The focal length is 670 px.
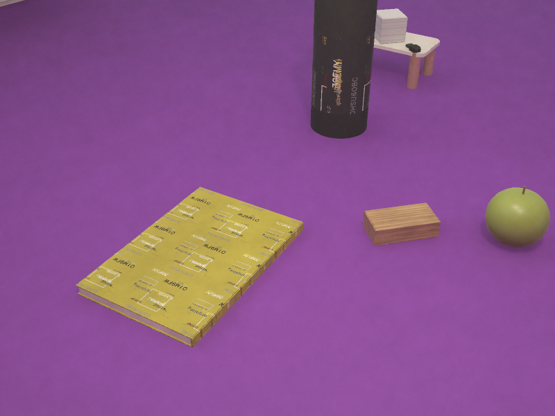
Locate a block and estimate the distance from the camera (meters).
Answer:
[401,224], 0.784 meters

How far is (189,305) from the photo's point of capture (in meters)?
0.687

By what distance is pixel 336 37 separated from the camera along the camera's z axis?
0.920 metres

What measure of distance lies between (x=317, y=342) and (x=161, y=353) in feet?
0.504

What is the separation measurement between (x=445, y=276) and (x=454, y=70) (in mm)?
596

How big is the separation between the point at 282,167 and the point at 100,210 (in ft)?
0.839

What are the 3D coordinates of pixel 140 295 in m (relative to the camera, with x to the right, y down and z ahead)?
(-0.144, 0.092, 0.699)

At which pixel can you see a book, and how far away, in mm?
[191, 264], 742 mm

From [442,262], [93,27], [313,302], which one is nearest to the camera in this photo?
[313,302]

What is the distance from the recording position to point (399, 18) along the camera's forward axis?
1.130 m

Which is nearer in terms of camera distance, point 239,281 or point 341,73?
point 239,281

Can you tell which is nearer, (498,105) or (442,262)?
(442,262)

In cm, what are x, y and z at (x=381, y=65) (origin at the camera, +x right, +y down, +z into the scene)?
(19.3, -26.5, 123.9)

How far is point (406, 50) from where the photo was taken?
3.699 feet

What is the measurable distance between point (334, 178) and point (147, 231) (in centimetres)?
27.1

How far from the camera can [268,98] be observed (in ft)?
3.686

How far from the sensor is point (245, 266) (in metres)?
0.739

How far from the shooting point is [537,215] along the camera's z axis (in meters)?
0.748

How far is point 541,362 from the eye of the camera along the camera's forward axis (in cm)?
64.1
